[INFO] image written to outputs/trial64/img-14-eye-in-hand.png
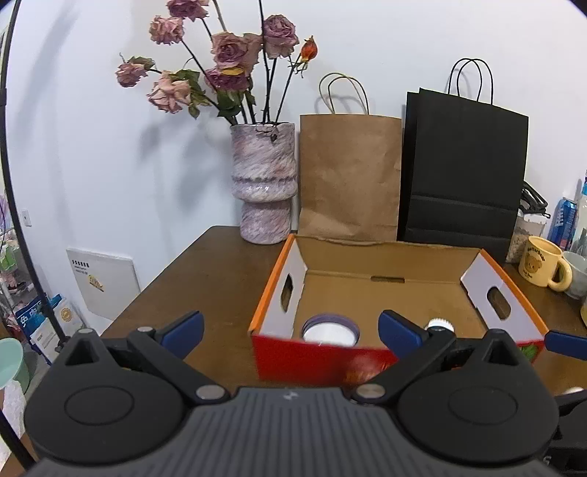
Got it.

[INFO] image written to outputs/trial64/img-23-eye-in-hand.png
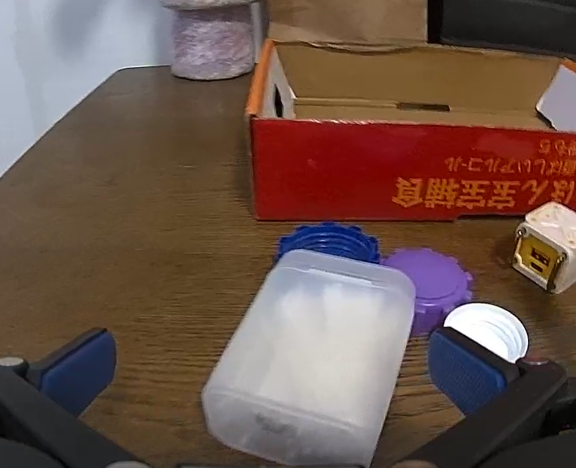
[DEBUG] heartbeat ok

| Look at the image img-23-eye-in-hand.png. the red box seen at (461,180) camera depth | 296 mm |
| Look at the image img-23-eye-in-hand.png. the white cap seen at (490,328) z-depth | 212 mm |
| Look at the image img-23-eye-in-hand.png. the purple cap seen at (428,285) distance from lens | 237 mm |
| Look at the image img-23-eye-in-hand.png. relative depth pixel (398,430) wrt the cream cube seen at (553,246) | -54 mm |
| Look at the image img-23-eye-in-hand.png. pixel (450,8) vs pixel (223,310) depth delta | 273 mm |
